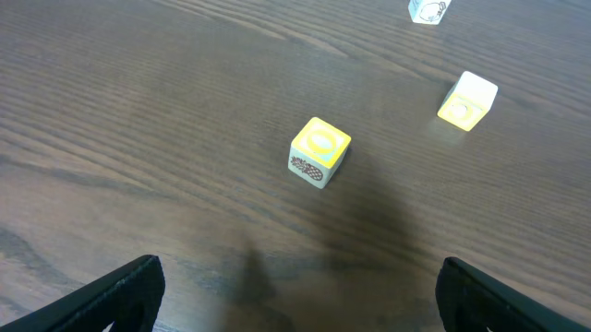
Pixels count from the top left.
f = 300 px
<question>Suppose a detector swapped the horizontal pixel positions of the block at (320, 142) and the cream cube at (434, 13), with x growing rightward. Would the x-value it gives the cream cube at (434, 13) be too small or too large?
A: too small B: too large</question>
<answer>A</answer>
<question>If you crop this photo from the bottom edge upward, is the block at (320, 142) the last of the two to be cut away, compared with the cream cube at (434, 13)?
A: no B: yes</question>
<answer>A</answer>
